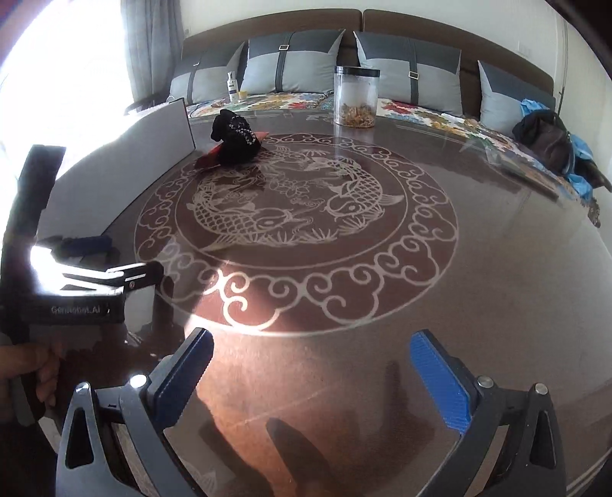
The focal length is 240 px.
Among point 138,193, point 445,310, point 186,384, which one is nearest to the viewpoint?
point 186,384

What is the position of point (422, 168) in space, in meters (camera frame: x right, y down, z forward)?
(0.148, -0.125, 0.269)

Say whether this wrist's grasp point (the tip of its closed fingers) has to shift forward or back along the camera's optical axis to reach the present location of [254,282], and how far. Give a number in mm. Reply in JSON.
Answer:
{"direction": "forward", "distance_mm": 30}

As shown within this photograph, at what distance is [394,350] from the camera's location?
12.5 centimetres

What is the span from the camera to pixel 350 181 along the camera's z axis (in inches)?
9.50

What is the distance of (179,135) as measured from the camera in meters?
0.288

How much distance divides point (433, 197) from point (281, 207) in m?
0.162

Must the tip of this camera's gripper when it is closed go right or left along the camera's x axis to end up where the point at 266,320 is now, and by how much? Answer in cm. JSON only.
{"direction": "left", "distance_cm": 2.8}

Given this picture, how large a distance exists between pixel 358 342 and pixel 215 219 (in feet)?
0.544

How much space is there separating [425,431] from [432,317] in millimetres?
74

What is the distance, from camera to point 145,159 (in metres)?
0.242

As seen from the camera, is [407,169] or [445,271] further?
[407,169]

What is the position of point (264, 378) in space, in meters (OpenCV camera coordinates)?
(-0.025, 0.064, 0.117)

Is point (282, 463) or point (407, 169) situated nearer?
point (282, 463)

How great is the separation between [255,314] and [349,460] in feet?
0.339

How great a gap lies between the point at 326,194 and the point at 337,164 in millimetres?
70

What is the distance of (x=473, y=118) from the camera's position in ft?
2.787

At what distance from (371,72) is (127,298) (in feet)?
1.503

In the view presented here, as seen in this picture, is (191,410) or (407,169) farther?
(407,169)

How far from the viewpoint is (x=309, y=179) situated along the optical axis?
245mm

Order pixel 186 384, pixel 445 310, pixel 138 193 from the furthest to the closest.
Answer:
1. pixel 138 193
2. pixel 445 310
3. pixel 186 384

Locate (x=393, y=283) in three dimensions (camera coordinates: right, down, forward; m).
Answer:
(0.058, 0.014, 0.156)

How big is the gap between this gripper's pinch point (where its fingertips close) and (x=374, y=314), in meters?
0.041

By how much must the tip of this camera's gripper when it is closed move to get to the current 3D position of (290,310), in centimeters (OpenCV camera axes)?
(-1.4, -0.7, 1.6)

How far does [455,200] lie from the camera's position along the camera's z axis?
223 millimetres

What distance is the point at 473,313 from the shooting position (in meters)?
0.136

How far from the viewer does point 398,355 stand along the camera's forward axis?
12.3 cm
